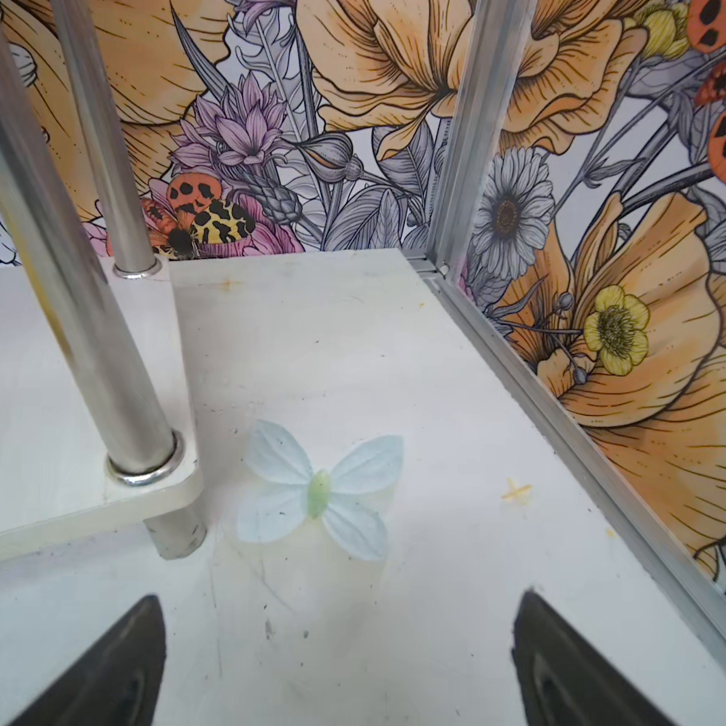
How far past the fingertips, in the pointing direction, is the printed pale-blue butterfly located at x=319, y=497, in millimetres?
About 126 mm along the axis.
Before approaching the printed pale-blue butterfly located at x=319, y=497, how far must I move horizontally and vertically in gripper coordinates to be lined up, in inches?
The gripper should go 0.6 in left and 3.2 in down.
